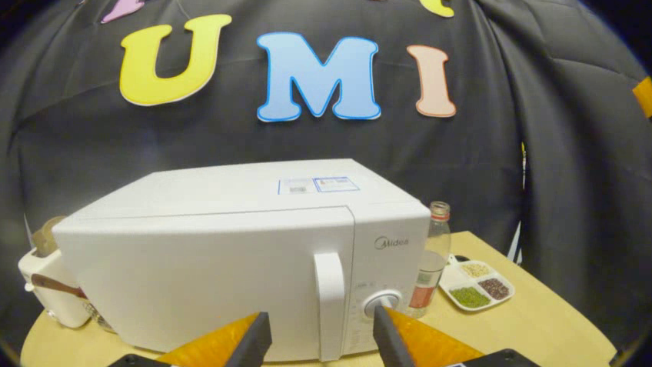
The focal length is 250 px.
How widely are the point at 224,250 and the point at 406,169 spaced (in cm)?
68.2

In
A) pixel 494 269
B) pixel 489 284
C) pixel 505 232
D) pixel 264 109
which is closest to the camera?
pixel 489 284

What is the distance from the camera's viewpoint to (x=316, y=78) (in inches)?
25.51

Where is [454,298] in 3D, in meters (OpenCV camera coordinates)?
(0.243, 0.237, 0.364)

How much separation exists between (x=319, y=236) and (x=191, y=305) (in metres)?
0.16

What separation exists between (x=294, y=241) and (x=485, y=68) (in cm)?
105.0

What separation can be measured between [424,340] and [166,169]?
2.322ft

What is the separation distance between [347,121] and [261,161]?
0.28 meters

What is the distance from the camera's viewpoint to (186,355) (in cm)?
7.0

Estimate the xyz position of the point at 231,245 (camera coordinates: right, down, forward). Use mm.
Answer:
(-81, 58, 190)

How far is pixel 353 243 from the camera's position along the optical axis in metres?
0.21

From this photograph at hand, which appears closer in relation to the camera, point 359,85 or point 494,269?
point 494,269

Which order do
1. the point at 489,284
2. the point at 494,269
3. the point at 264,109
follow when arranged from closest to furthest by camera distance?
the point at 489,284
the point at 494,269
the point at 264,109

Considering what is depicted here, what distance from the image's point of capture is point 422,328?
0.10 metres

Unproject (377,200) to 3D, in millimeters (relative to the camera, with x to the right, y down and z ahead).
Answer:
(53, 19, 243)

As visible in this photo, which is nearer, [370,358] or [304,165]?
[370,358]

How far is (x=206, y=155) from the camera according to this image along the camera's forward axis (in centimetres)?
61.3

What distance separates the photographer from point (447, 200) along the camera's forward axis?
31.47 inches

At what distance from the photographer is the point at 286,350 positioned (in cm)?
23.5

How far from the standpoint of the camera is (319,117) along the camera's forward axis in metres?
0.68

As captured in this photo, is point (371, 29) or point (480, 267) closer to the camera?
point (480, 267)

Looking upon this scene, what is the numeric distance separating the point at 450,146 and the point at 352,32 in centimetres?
54.0

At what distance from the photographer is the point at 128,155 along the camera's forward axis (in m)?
0.53
